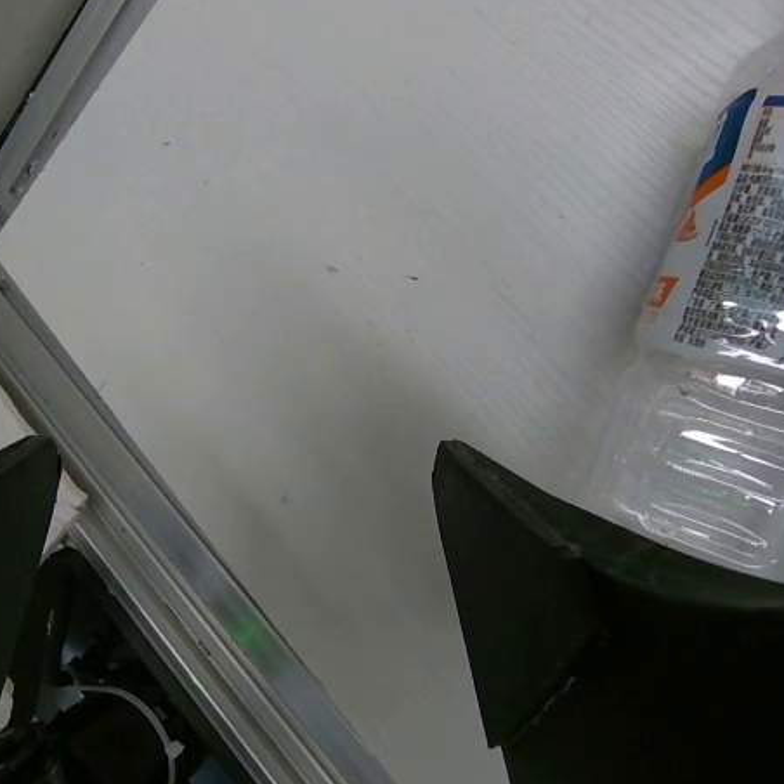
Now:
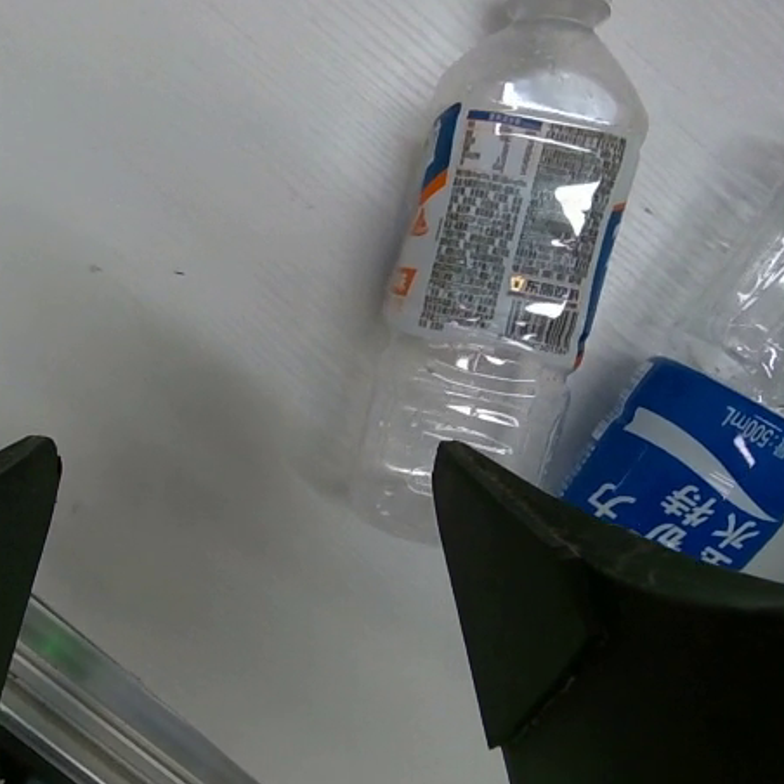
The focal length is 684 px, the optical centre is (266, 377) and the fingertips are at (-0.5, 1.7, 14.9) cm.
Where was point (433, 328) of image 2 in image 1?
[692, 344]
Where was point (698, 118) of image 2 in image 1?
out of view
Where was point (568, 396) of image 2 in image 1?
out of view
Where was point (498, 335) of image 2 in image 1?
[780, 358]
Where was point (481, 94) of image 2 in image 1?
out of view
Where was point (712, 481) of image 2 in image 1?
out of view
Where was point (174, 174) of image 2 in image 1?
[420, 181]
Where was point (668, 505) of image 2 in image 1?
out of view
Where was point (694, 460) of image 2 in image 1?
out of view
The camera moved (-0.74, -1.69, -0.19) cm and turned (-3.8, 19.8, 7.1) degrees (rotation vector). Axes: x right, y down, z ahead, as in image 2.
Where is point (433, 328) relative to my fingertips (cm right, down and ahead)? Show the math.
Match in image 1: (692, 344)
Lens distortion: small
With the camera's turn undone = (692, 344) rotated by (3.8, -19.8, -7.1) degrees = (406, 273)
Disparity in y = 273 - 328 = -55 px
Pixels from centre = 273 - 377 = -104 px
Depth = (focal length · move down - pixels from centre · move ahead) / disparity = (684 · (-1.69) - (-104) · (-0.19)) / (-55) = (-1155.96 - 19.76) / (-55) = -1175.72 / (-55) = 21.4 cm
Right of the camera = (x - centre x) · depth / focal length = (433 - 266) · 21.4 / 684 = 5.2 cm
Down from the camera = (y - centre y) · depth / focal length = (328 - 377) · 21.4 / 684 = -1.5 cm
From the fingertips = (right, down, depth) - fingertips = (5.2, -1.5, 21.4) - (-0.5, 1.7, 14.9) = (5.7, -3.2, 6.5) cm
Would the fingertips close on that exact spot? no
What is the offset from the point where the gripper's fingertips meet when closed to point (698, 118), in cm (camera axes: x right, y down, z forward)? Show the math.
Match in image 1: out of view, so can't triangulate
Depth ≈ 24.8 cm
Right of the camera ≈ 15.9 cm
Down from the camera ≈ -9.5 cm
From the fingertips = (right, down, depth) - fingertips = (15.9, -9.5, 24.8) - (-0.5, 1.7, 14.9) = (16.4, -11.2, 9.9) cm
Would the fingertips close on that exact spot? no
